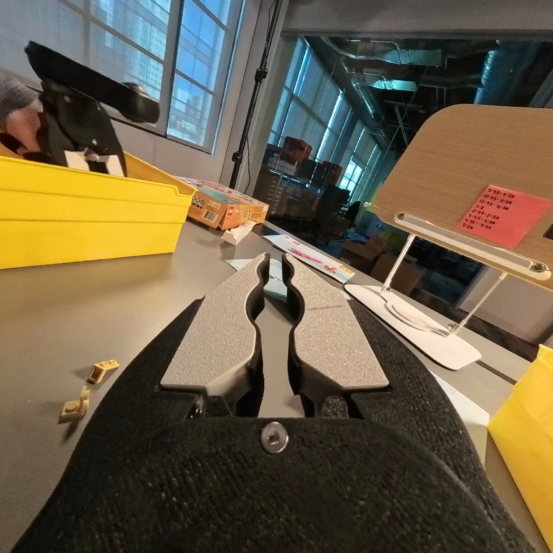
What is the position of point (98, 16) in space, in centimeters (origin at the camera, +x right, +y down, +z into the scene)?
(-156.5, -228.1, 203.9)

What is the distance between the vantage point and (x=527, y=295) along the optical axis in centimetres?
296.6

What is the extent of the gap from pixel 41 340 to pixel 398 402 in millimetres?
228

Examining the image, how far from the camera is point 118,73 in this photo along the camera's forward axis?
7.548 feet

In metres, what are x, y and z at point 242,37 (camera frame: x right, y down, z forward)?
(-0.435, -3.016, 2.932)

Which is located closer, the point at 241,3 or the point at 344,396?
the point at 344,396

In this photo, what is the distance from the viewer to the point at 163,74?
2579 mm

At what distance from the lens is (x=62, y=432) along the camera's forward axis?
0.126 m

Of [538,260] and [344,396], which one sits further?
[538,260]

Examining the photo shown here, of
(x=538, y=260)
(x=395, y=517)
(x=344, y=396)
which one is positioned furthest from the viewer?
(x=538, y=260)

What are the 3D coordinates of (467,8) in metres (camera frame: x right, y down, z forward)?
(1.615, -2.265, 1.961)

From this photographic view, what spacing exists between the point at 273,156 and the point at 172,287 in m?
3.988

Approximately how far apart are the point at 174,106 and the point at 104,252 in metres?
3.409

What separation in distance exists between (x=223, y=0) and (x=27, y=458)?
164.53 inches

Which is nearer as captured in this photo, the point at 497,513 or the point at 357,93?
the point at 497,513

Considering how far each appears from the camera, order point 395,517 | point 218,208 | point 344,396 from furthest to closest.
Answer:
point 218,208 > point 344,396 > point 395,517

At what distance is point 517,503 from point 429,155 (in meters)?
0.478

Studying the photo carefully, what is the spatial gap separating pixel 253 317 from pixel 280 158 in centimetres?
418.4

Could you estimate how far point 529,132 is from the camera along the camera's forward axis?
35.1 centimetres

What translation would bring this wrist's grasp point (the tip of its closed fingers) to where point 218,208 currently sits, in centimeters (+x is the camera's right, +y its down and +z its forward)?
(-12.6, -13.3, 34.9)

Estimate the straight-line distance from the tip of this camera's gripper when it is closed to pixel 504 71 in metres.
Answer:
4.604

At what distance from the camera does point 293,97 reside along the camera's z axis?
4.111 meters

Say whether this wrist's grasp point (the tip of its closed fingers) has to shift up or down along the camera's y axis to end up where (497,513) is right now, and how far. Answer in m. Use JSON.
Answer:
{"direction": "down", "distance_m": 0.058}

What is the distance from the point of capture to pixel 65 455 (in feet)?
0.389

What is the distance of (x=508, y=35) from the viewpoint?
1900mm

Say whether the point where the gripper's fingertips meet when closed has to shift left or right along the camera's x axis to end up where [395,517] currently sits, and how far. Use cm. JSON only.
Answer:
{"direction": "right", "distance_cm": 2.1}

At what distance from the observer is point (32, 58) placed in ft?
0.762
